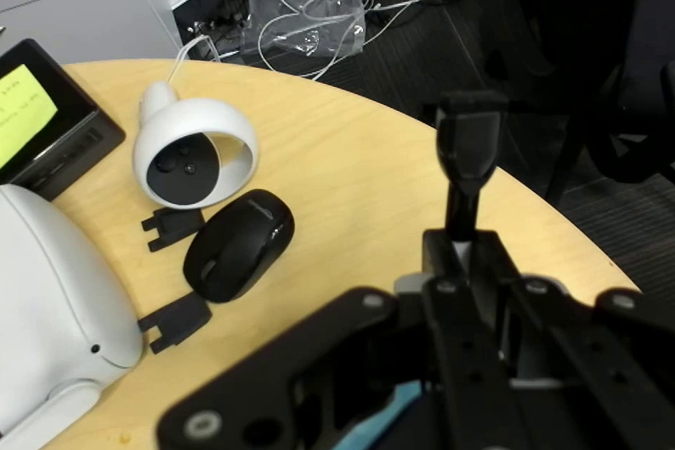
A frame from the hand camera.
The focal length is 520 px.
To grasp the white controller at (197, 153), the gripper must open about 9.2 cm.
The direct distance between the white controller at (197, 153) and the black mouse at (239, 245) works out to 9.1 cm.
